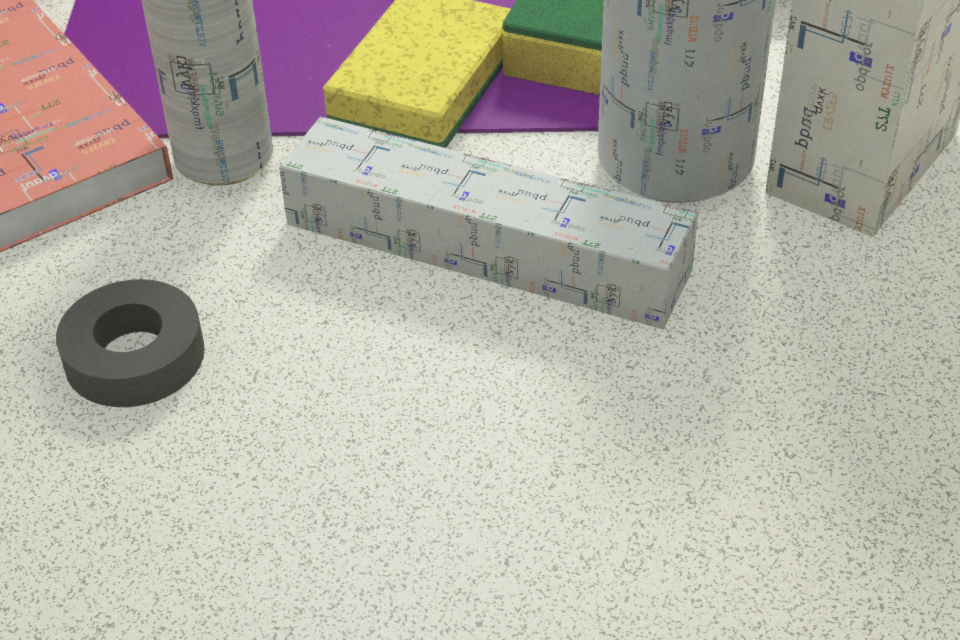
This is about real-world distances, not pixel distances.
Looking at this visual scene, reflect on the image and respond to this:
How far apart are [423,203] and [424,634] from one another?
0.22 m

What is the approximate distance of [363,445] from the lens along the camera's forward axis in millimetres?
694

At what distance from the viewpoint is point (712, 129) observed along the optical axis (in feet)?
2.51

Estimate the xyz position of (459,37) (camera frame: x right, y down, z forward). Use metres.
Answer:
(-0.011, -0.157, 0.868)

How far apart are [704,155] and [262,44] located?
28.7cm

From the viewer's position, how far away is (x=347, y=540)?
2.153 ft

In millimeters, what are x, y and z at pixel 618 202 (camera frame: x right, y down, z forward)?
(67, -56, 749)

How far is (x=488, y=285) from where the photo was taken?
76.6 cm

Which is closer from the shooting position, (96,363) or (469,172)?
(96,363)

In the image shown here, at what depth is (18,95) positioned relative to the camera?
0.85m

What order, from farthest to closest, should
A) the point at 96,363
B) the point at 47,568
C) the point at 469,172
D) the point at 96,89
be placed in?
the point at 96,89 → the point at 469,172 → the point at 96,363 → the point at 47,568

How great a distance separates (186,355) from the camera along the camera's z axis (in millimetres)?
714

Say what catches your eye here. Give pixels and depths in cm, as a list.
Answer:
- sponge (420,69): 84.7 cm
- box (491,220): 74.1 cm

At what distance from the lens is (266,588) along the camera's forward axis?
0.64 m

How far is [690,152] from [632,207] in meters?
0.05

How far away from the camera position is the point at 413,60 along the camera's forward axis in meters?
0.85

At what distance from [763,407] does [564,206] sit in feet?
0.44

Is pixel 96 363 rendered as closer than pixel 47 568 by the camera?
No
